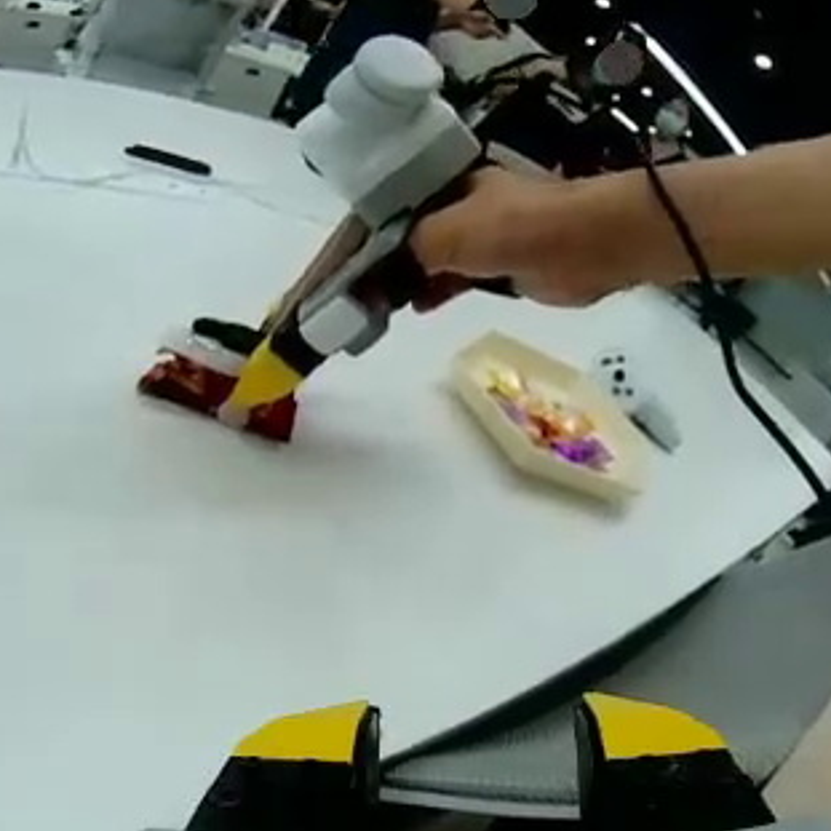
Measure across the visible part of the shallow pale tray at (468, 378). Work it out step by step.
True span ≈ 20.6 cm
Opposite edges: (473, 342), (630, 499)
Span in pixels = √((630 − 473)² + (499 − 342)²) = 222 px
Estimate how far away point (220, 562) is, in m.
0.242
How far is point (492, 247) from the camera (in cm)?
25.0
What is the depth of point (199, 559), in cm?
23.7
